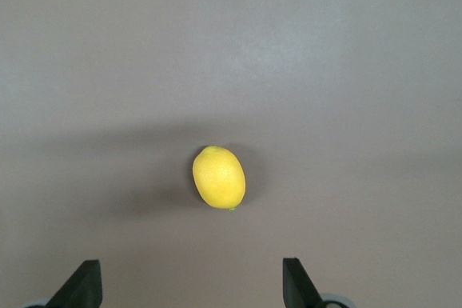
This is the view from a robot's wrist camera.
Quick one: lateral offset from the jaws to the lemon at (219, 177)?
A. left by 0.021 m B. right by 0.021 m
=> B
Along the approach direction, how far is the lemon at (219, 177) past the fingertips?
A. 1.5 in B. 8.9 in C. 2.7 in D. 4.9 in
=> B
